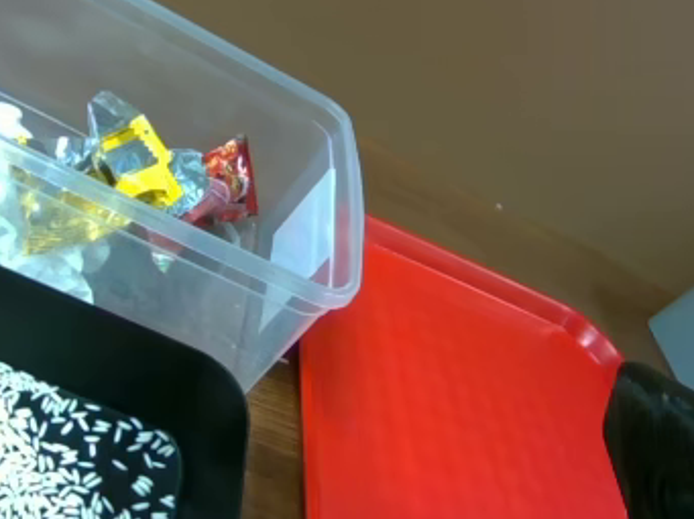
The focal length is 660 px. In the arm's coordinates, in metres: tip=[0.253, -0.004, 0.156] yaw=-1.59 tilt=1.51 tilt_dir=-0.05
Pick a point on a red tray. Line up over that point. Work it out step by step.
Red tray: at (460, 371)
Spot straight below the gripper: below the image
Gap right in the image ≈ 0.221 m
Gap up in the image ≈ 0.236 m
Image right, in the arm's axes = (cos(yaw), sin(yaw)) = (cos(-1.59), sin(-1.59)) = (-0.019, -1.000)
Image up, in the arm's axes = (-sin(yaw), cos(yaw)) = (1.000, -0.019)
Move = gap right × image right + gap up × image up = 0.221 × (-0.019, -1.000) + 0.236 × (1.000, -0.019) = (0.232, -0.225) m
Target = tip + move = (0.253, -0.004) + (0.232, -0.225) = (0.485, -0.229) m
Distance to move = √(0.232² + (-0.225)²) = 0.323 m
Lined up already (within 0.02 m)? 0.323 ≥ 0.02, so no
